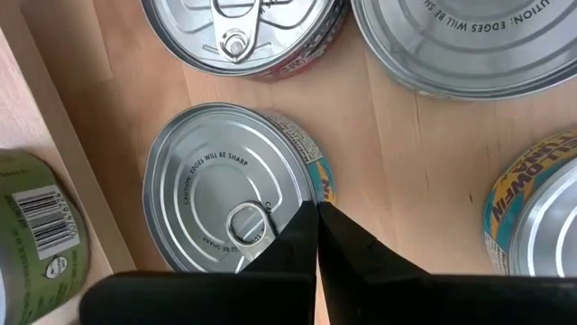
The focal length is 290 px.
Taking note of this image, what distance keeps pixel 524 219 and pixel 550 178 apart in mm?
15

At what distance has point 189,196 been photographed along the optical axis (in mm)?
130

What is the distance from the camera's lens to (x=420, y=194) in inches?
5.19

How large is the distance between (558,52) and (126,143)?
0.656 ft

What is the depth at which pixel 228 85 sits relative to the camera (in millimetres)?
149

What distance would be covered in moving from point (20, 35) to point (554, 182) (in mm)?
225

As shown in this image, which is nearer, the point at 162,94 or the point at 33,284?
the point at 33,284

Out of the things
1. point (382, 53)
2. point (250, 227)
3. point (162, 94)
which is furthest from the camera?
point (162, 94)

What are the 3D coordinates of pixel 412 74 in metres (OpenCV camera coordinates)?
(0.041, -0.031, 0.098)

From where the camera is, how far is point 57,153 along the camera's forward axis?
134 millimetres

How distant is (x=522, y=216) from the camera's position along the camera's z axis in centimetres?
9.6

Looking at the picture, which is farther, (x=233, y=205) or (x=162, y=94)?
(x=162, y=94)

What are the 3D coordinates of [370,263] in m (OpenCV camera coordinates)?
(0.017, 0.021, 0.063)

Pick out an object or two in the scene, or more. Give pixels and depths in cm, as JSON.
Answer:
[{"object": "silver-lidded tin", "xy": [229, 203], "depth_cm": 12.5}]

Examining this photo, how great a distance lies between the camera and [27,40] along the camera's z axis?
13.8 centimetres

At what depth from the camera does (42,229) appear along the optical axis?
4.67 inches

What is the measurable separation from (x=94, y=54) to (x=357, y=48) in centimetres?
15.2

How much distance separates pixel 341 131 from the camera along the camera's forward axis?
5.40 inches
